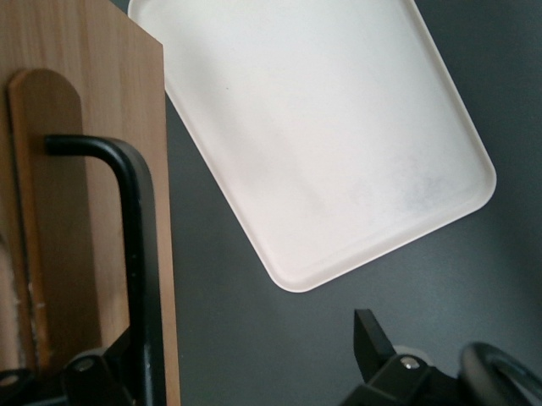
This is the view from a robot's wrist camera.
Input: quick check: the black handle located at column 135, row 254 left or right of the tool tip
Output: Left.
